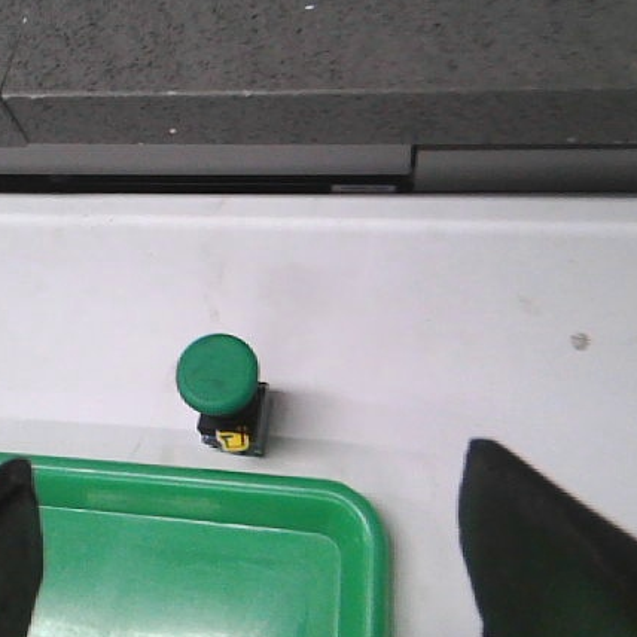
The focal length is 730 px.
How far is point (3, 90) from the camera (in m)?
0.384
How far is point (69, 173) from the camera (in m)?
0.472
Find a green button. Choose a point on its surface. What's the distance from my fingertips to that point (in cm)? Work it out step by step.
Where the fingertips would meet: pixel (255, 504), depth ≈ 11.7 cm
Green button: pixel (218, 369), depth ≈ 31.8 cm
Forward = object depth - fingertip depth = 31.8 - 11.7 = 20.1 cm
Right of the fingertips ≈ -1.5 cm
Down from the fingertips ≈ -0.4 cm
Straight-line distance = √(forward² + right² + down²) = √(20.1² + (-1.5)² + (-0.4)²) = 20.2 cm
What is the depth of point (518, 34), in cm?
35.5
